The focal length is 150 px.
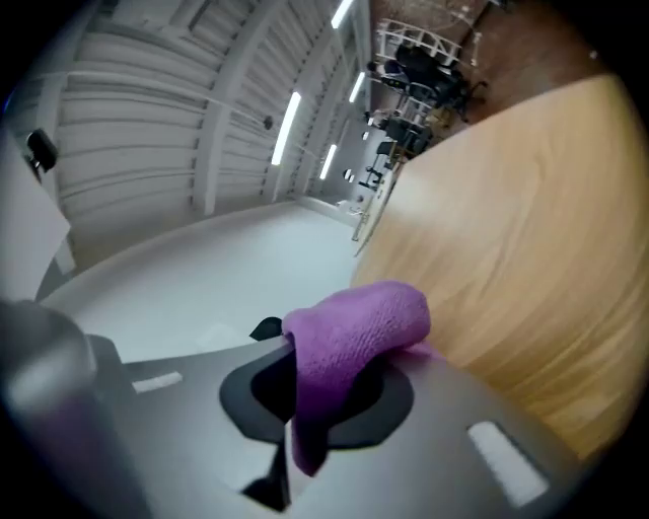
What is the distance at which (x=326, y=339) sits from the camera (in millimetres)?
75

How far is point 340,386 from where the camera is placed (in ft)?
0.23

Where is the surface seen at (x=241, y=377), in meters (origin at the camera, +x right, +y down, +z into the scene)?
(-0.036, 0.052, 0.052)

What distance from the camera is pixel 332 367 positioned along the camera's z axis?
0.227ft

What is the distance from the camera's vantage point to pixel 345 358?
6.9cm

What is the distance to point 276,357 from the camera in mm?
67

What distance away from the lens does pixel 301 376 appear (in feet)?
0.24

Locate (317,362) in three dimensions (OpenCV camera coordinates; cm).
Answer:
(-0.4, 5.5, 7.1)

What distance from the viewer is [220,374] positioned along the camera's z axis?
0.05 m

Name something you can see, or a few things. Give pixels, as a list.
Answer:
- cloth (351, 329)

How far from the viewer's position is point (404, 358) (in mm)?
70
